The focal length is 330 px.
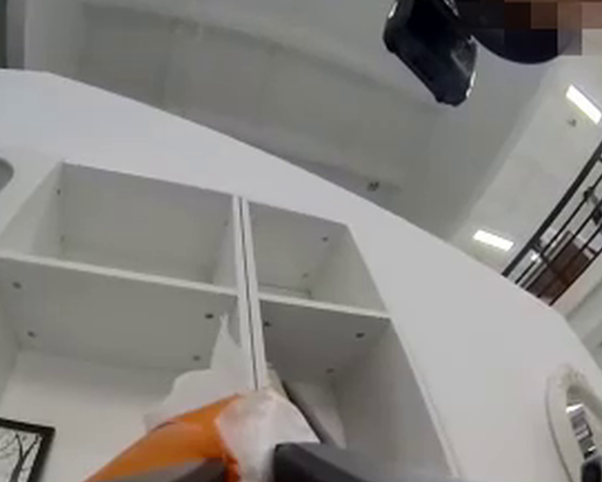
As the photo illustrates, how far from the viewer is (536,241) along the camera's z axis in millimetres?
3656

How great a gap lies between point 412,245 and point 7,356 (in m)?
1.602

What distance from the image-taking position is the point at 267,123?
4.024 meters

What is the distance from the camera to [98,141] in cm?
123.3

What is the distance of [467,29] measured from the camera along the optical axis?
0.737ft

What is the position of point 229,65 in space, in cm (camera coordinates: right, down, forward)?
(-72.8, -199.4, 357.1)

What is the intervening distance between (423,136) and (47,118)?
4268 mm

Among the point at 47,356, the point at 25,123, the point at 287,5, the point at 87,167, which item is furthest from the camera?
the point at 287,5

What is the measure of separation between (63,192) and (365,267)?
67.6 cm

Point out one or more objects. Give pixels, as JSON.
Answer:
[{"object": "pack", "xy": [178, 438]}]

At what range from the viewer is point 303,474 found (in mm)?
89

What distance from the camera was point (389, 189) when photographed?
4.732 meters

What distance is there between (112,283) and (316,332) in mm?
356

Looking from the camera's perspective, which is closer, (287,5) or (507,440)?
(507,440)

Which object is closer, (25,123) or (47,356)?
(47,356)

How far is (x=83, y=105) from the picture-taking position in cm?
149.3

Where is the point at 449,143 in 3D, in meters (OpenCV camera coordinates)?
(1.891, -1.251, 4.223)

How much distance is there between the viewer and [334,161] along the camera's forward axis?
14.565ft
